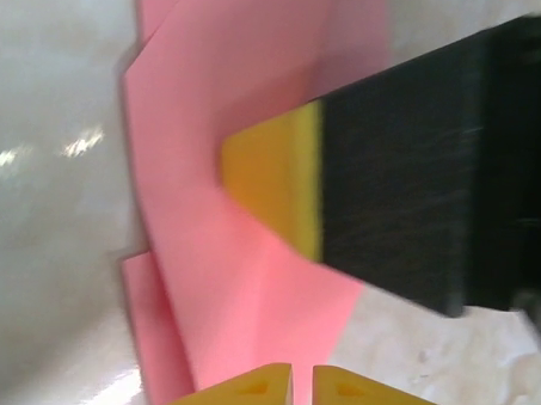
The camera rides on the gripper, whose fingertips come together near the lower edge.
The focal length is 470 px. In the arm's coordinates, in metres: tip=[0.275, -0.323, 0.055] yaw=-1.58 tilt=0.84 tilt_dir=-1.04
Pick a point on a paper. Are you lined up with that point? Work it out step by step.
Paper: at (249, 304)
Going straight down, the gripper lands at: (189, 335)
Error right in the picture ≈ 0.019 m
Error up in the picture ≈ 0.005 m
Picture right, in the arm's axes = (cos(yaw), sin(yaw)) = (cos(-1.58), sin(-1.58)) = (-0.009, -1.000)
Picture up, in the arm's axes = (-sin(yaw), cos(yaw)) = (1.000, -0.009)
Move = error right · picture right + error up · picture up = 0.019 · (-0.009, -1.000) + 0.005 · (1.000, -0.009) = (0.005, -0.019) m
Target = tip + move = (0.275, -0.323) + (0.005, -0.019) = (0.280, -0.342) m
Distance to move = √(0.005² + (-0.019)²) = 0.01965 m
Lined up (within 0.02 m)? 0.01965 < 0.02, so yes
